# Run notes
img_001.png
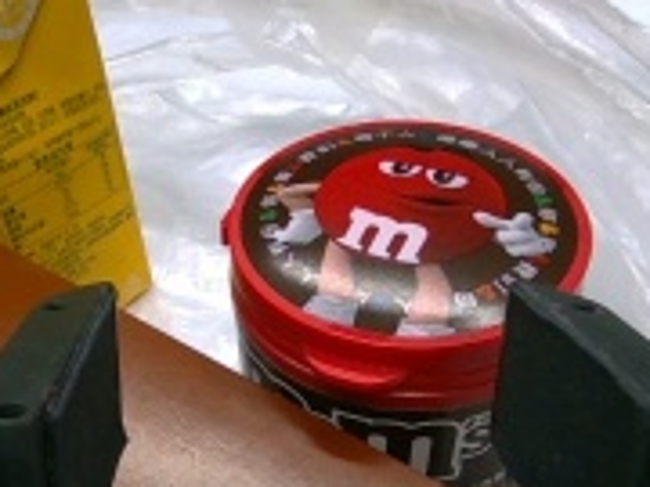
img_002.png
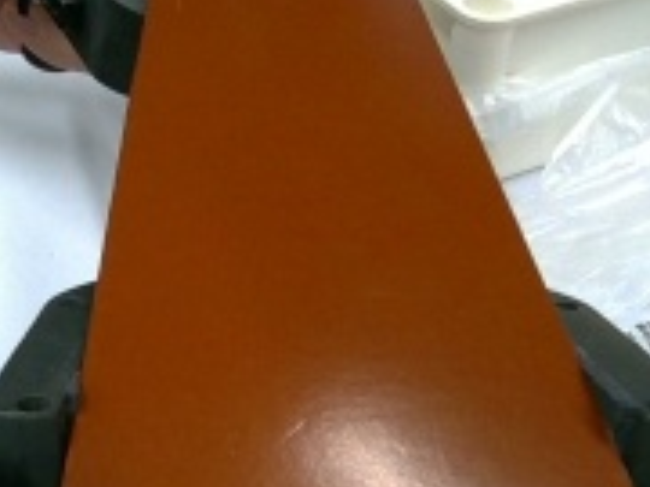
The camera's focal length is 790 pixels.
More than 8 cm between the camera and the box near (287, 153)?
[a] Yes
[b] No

a

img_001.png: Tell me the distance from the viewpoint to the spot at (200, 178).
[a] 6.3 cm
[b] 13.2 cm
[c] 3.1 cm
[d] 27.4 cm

d

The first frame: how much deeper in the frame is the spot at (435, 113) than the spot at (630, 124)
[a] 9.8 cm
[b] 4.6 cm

b

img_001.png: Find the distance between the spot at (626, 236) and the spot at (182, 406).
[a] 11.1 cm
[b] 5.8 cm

a

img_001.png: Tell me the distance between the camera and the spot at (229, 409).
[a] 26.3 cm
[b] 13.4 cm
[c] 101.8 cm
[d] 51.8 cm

b

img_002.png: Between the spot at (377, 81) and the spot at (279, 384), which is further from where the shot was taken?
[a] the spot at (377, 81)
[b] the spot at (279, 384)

a

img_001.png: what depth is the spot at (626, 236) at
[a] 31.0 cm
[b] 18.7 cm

b

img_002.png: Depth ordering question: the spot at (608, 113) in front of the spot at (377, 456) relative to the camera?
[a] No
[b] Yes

a

